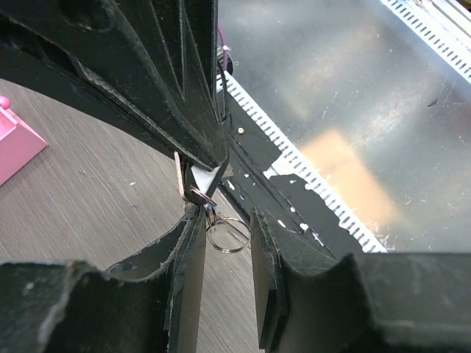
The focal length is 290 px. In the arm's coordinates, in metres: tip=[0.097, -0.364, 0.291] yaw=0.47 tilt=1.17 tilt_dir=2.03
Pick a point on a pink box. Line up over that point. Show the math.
Pink box: pixel (20, 143)
Going straight down, the gripper lands at: (226, 245)
Gap right in the picture ≈ -0.282 m
Gap up in the picture ≈ 0.132 m
Picture right, in the arm's axes = (cos(yaw), sin(yaw)) = (cos(0.47), sin(0.47)) = (0.892, 0.453)
Picture up, in the arm's axes = (-sin(yaw), cos(yaw)) = (-0.453, 0.892)
Move = gap right × picture right + gap up × picture up = -0.282 × (0.892, 0.453) + 0.132 × (-0.453, 0.892) = (-0.311, -0.010) m
Goal = tip + move = (0.097, -0.364) + (-0.311, -0.010) = (-0.214, -0.374) m
Distance to move = √((-0.311)² + (-0.010)²) = 0.311 m
Lined up before moving (within 0.02 m)? 0.311 ≥ 0.02, so no
